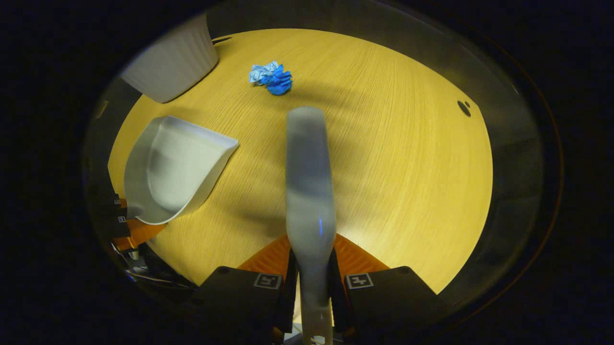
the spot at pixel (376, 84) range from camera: 19 centimeters
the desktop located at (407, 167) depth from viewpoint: 17 centimeters
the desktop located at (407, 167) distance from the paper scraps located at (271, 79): 22 centimeters
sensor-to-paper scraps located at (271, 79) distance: 16 centimeters
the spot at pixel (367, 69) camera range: 19 centimeters
